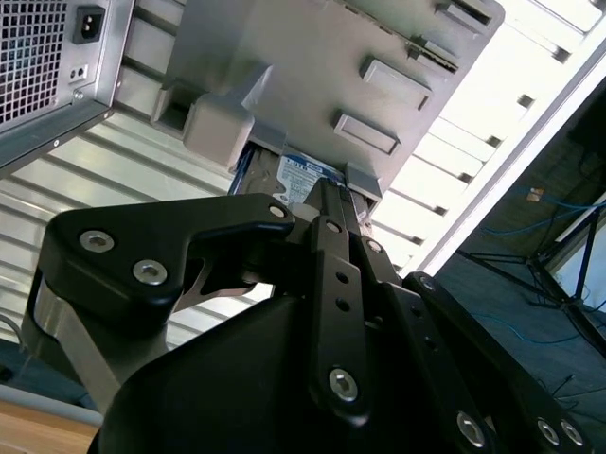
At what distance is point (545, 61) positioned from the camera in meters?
0.296

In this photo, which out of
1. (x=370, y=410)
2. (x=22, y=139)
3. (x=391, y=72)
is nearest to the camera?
(x=370, y=410)

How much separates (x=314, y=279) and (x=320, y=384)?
32 mm

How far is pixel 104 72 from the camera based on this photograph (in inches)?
11.85

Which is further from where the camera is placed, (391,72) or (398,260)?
(398,260)

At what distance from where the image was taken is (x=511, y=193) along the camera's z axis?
1.256 m

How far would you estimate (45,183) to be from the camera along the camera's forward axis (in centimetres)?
36.8

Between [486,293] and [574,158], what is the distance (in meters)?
0.573

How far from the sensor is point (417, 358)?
0.254 ft

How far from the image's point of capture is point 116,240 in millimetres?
77

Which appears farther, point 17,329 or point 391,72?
point 17,329

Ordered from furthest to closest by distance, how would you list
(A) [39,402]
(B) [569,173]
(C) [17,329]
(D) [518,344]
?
1. (D) [518,344]
2. (B) [569,173]
3. (A) [39,402]
4. (C) [17,329]

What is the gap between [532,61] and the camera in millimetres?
295

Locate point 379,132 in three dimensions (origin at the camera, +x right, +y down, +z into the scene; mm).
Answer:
(65, -78, 317)

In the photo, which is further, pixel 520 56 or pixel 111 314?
pixel 520 56

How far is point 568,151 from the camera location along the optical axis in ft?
3.842

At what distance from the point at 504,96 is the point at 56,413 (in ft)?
3.251

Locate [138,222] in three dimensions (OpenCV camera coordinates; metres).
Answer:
(-0.037, 0.000, 0.084)

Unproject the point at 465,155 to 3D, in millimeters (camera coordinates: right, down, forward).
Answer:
(149, -63, 339)

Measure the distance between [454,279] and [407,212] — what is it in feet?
3.895

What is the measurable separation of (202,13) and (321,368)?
0.968 ft

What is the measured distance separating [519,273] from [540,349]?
479mm

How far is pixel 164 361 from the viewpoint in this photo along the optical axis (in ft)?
0.203
